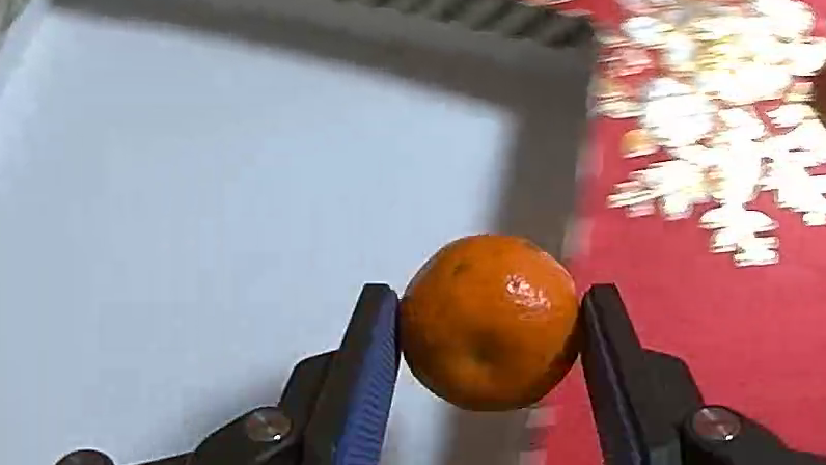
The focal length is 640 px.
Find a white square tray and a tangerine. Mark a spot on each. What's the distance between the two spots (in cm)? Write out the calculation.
White square tray: pixel (194, 143), depth ≈ 19.9 cm
Tangerine: pixel (488, 317), depth ≈ 10.5 cm
Gap in the image plane ≈ 10.3 cm
Depth gap = 19.9 - 10.5 = 9.4 cm
Distance = sqrt(gap in the image plane^2 + depth gap^2) = sqrt(10.3^2 + 9.4^2) = 13.9 cm
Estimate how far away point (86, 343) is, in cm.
16.6
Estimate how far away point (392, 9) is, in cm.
20.3
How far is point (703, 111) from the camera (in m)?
0.22
